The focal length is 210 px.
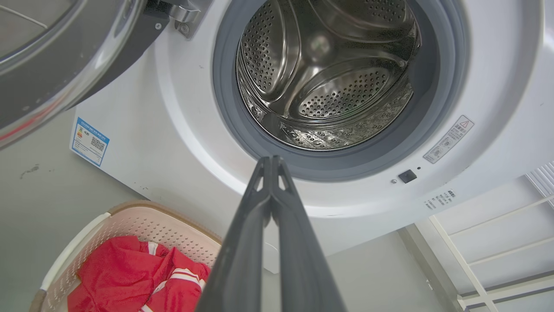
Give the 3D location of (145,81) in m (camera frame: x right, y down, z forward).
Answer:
(-0.198, -0.104, 0.320)

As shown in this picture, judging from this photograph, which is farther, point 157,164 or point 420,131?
point 157,164

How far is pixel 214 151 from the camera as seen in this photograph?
402 mm

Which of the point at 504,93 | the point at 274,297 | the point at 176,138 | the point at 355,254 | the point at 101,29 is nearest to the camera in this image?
the point at 101,29

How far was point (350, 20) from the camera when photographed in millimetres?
562

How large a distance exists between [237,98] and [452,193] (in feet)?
1.301

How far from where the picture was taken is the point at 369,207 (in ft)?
1.329

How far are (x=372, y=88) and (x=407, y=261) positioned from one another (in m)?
1.197

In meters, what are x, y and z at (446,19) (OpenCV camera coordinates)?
(0.194, -0.149, 0.232)

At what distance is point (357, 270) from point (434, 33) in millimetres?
962

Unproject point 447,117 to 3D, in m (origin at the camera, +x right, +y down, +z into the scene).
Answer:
(0.246, -0.047, 0.298)

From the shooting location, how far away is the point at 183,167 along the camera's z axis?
16.24 inches

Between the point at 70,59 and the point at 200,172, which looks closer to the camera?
the point at 70,59

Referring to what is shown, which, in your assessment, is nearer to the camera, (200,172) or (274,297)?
(200,172)

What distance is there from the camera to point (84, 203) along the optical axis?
1.410 feet

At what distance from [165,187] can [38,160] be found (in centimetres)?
26.9

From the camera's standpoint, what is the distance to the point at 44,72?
0.479 feet

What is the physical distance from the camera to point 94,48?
5.07 inches

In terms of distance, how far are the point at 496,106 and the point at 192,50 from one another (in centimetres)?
42.6

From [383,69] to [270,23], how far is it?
368 millimetres

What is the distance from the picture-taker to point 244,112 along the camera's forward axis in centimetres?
40.0

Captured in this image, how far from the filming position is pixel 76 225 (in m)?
0.401

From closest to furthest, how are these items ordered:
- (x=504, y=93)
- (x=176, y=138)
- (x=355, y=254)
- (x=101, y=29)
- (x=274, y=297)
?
(x=101, y=29), (x=504, y=93), (x=176, y=138), (x=274, y=297), (x=355, y=254)
